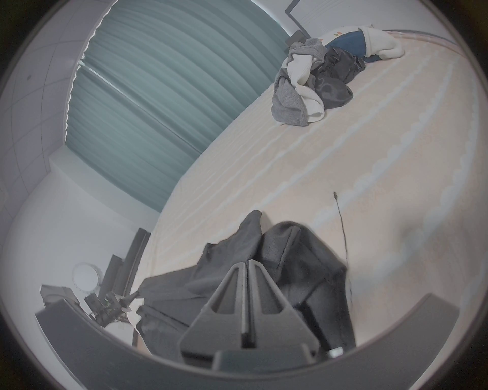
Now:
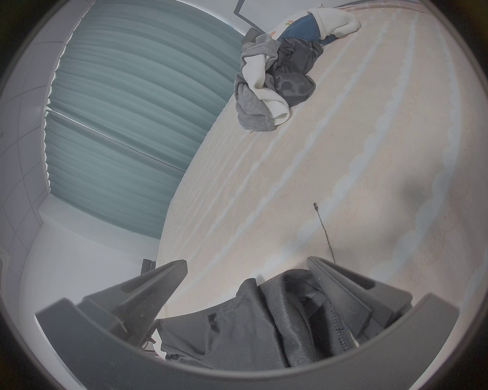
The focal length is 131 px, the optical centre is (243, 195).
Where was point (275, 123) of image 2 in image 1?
[308, 120]
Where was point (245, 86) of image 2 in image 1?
[287, 81]
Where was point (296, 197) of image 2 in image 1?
[318, 185]
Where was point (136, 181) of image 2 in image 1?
[151, 151]
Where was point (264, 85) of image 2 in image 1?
[306, 84]
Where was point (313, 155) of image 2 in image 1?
[340, 152]
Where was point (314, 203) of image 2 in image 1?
[334, 192]
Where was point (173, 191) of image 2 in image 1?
[185, 169]
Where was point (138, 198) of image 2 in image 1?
[150, 168]
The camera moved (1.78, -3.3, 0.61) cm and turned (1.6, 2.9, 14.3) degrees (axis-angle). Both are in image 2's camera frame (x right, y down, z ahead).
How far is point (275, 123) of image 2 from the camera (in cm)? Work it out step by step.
Same point in image 1: (308, 120)
Lens distortion: too large to triangulate
Depth ~ 23.8 cm
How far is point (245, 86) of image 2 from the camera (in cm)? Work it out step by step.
Same point in image 1: (287, 81)
Lens distortion: too large to triangulate
Depth ~ 26.1 cm
